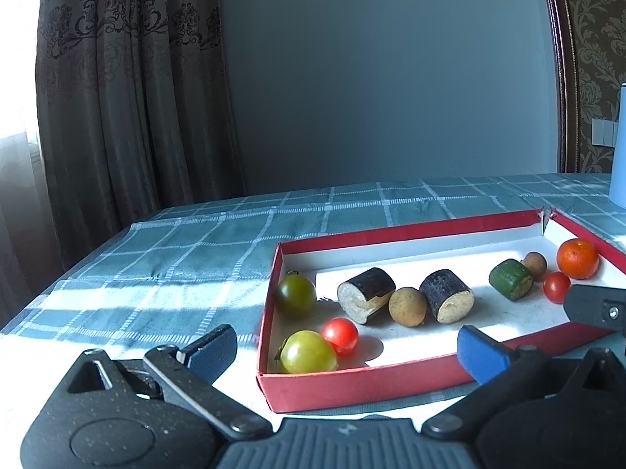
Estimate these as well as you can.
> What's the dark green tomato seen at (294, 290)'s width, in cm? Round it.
Something like 3 cm.
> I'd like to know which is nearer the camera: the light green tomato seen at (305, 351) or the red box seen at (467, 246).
The light green tomato is closer.
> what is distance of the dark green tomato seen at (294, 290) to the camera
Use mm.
Its depth is about 255 mm.
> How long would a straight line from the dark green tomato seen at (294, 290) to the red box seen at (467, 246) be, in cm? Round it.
Best guess: 20 cm.
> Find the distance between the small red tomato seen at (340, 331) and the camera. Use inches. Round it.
About 8 in from the camera.
